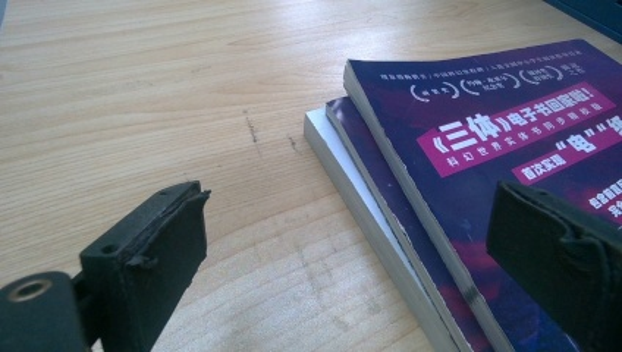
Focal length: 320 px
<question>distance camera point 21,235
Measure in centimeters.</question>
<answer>14.8 centimeters</answer>
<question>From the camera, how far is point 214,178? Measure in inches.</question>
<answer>6.9 inches</answer>
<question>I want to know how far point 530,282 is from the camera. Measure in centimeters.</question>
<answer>7.8 centimeters</answer>
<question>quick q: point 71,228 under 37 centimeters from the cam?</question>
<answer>Yes</answer>
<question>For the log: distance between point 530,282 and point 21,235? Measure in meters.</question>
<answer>0.203 meters</answer>
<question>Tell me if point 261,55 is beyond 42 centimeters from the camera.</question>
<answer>No</answer>
